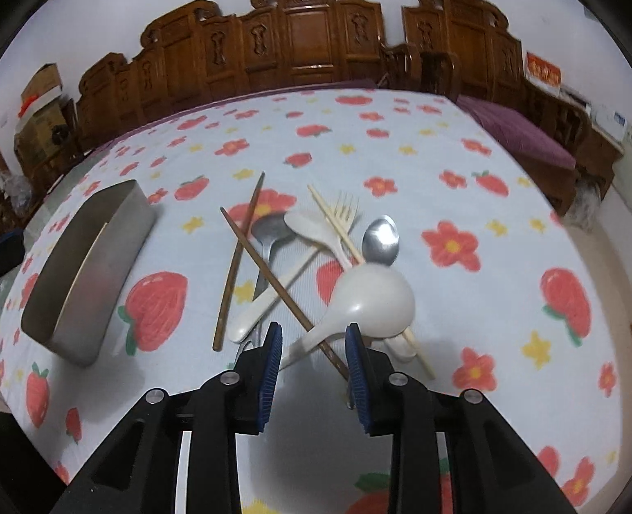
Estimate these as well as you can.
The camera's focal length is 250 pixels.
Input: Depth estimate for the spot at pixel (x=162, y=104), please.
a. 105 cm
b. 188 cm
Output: a. 105 cm
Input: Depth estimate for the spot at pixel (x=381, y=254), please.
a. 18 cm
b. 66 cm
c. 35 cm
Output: a. 18 cm
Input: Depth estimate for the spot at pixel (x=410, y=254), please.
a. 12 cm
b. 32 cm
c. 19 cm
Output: c. 19 cm
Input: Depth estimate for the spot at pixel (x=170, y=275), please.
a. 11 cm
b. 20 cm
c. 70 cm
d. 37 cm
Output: b. 20 cm
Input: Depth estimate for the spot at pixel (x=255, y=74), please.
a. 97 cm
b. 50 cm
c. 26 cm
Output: a. 97 cm
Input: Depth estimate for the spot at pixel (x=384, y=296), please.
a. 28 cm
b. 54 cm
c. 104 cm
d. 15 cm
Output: d. 15 cm
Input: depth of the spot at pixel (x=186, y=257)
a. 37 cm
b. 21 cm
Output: b. 21 cm
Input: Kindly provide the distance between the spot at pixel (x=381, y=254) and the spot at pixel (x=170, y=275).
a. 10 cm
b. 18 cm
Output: b. 18 cm
